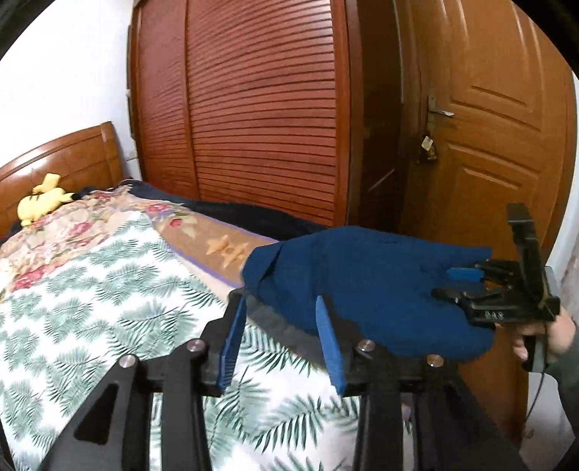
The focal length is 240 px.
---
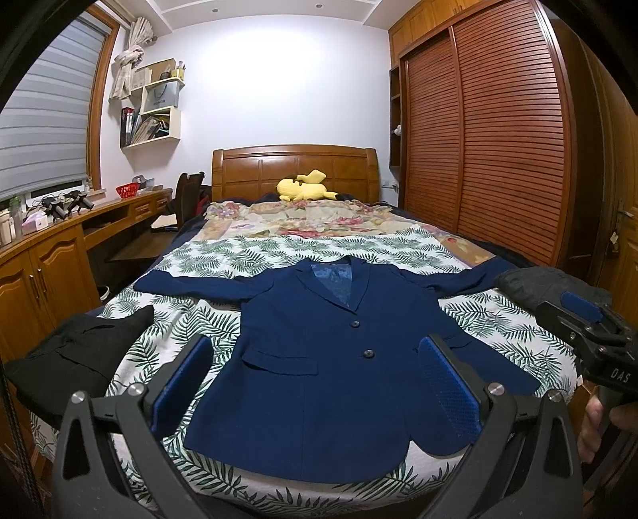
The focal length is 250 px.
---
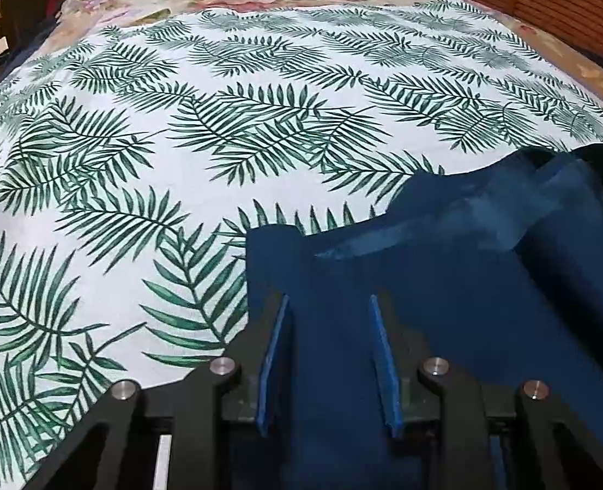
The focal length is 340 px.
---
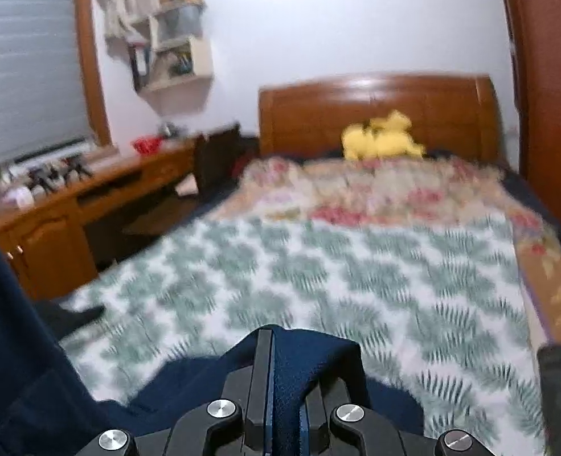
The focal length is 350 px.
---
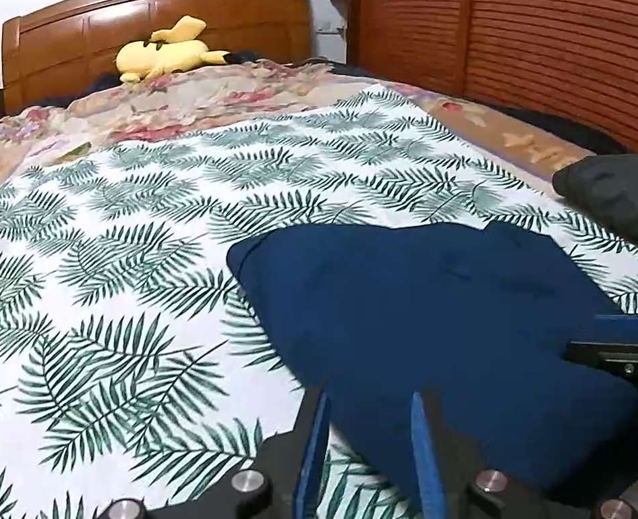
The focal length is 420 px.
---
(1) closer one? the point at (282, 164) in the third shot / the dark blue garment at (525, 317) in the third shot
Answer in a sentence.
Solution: Comparing the point at (282, 164) in the third shot and the dark blue garment at (525, 317) in the third shot, the smaller distance from the camera belongs to the dark blue garment at (525, 317) in the third shot.
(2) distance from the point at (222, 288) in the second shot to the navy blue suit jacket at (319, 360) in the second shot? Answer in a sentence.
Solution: The point at (222, 288) in the second shot and the navy blue suit jacket at (319, 360) in the second shot sit about 33.2 centimetres from each other.
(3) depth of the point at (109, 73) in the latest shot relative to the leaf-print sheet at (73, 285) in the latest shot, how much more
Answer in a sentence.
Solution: The depth offset of the point at (109, 73) in the latest shot relative to the leaf-print sheet at (73, 285) in the latest shot is 110.8 centimetres.
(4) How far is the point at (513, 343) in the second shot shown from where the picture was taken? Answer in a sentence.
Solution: From the lens, the point at (513, 343) in the second shot shown is about 38.4 centimetres away.
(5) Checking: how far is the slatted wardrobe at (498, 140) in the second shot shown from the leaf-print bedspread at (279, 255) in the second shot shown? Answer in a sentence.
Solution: The leaf-print bedspread at (279, 255) in the second shot shown lies at a distance from the slatted wardrobe at (498, 140) in the second shot shown of about 114.0 centimetres.
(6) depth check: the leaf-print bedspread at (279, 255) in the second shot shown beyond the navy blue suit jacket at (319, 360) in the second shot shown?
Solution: Yes.
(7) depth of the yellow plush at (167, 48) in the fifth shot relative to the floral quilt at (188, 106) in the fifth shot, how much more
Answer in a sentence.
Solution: Along the optical axis, the yellow plush at (167, 48) in the fifth shot lies beyond the floral quilt at (188, 106) in the fifth shot by 21.1 centimetres.
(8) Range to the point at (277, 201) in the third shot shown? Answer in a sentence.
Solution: The photo places the point at (277, 201) in the third shot shown at a depth of 22.5 centimetres.
